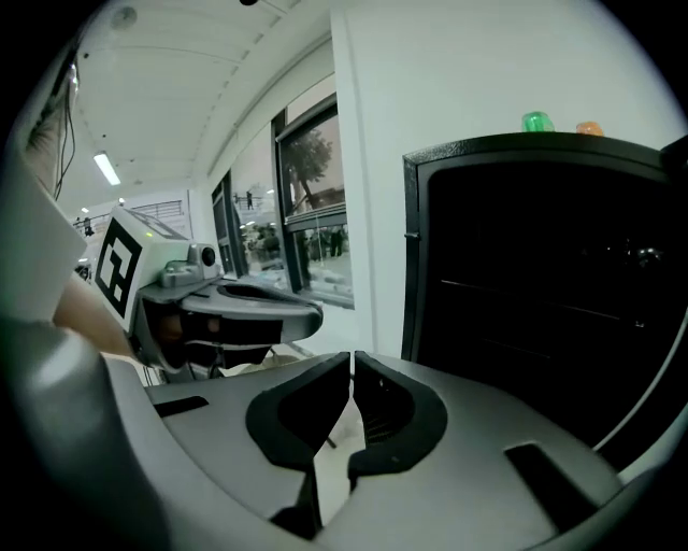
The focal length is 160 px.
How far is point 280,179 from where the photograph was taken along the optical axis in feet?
3.942

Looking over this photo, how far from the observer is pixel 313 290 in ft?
4.806

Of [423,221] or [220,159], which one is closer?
[423,221]

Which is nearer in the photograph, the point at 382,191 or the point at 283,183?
the point at 382,191

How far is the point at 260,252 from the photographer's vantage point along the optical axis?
1755mm

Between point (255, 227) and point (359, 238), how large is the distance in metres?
1.589

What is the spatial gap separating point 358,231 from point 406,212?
0.456 m

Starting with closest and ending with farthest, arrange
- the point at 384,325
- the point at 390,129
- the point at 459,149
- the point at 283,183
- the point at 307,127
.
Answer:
the point at 459,149, the point at 390,129, the point at 384,325, the point at 307,127, the point at 283,183

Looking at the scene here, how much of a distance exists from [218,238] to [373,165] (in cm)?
328.9

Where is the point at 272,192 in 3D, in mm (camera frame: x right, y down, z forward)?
(-726, -772, 1325)

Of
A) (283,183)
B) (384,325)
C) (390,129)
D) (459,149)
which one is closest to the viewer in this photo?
(459,149)

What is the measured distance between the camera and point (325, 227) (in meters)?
1.136

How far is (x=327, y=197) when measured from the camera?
1.052m

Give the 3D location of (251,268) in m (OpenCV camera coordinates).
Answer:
(-1.390, -0.097, 2.055)

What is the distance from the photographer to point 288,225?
128.8cm

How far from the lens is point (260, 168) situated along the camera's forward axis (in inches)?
52.59

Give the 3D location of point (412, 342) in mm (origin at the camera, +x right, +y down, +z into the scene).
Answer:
(97, 107, 239)

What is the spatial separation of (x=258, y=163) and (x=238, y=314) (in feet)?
6.274

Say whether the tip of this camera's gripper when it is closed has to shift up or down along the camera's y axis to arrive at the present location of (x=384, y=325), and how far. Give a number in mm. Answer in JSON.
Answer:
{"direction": "down", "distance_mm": 180}

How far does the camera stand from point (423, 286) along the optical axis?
0.686 feet

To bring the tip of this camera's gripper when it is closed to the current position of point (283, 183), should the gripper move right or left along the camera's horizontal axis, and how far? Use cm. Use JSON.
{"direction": "left", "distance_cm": 56.6}

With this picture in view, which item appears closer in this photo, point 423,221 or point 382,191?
point 423,221

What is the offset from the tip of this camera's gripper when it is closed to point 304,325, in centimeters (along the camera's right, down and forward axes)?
(-2.6, -1.7, 0.4)

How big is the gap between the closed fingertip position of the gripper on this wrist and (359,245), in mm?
585

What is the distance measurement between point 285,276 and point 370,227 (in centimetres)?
107.3

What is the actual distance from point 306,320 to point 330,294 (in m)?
1.245

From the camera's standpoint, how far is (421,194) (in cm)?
18.0
